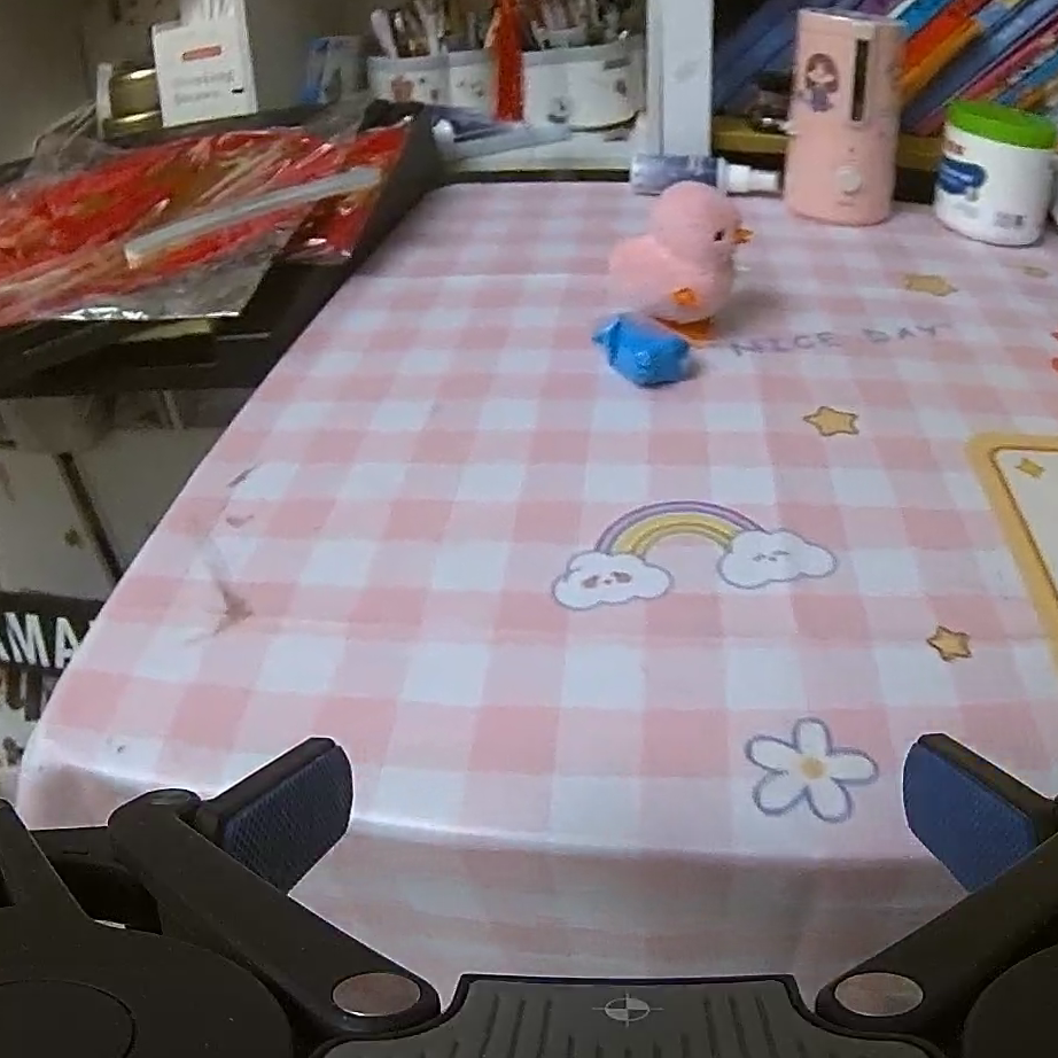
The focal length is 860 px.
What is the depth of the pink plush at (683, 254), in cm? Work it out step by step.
Physical size: about 5.6 cm
Opposite edges: (633, 237), (733, 271)
Size in pixels = sqrt((733 - 633)^2 + (271 - 237)^2) = 106 px
Depth = focal length * physical size / size in pixels = 860 * 5.6 / 106 = 45.4 cm
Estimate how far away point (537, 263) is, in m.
0.554
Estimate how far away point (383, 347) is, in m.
0.463
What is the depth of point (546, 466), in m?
0.374
